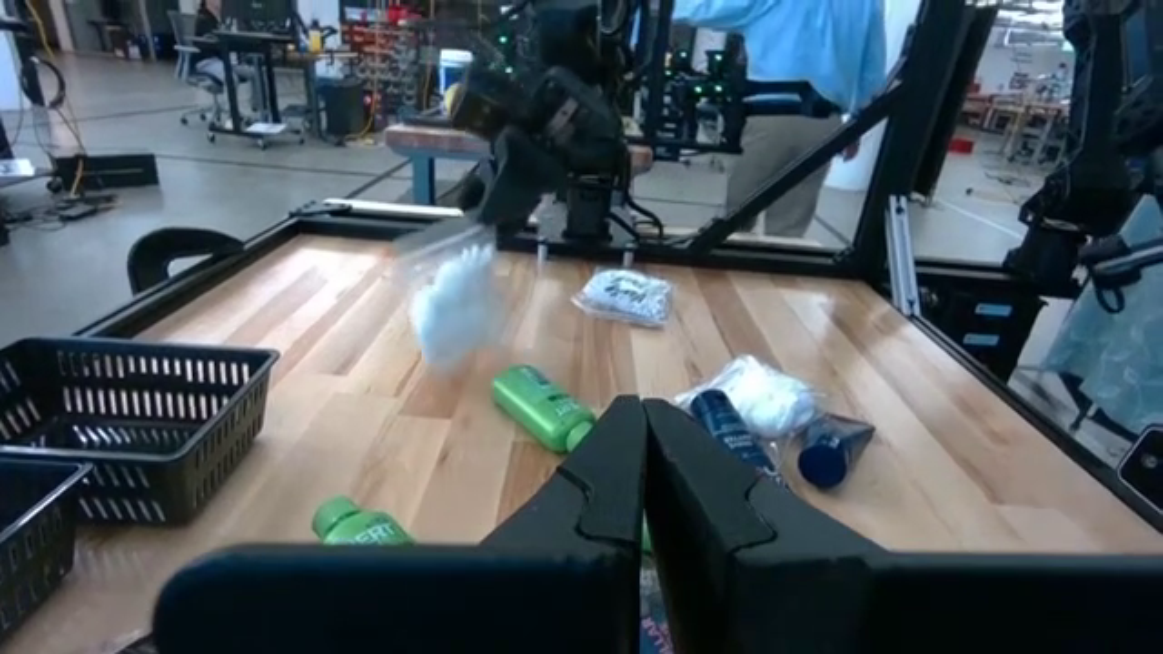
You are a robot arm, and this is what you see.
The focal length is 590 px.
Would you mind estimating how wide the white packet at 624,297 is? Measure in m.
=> ~0.09m.
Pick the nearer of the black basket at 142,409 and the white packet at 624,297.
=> The black basket.
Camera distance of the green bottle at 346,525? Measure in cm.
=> ~28cm.
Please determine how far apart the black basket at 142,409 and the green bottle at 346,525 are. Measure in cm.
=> ~19cm.
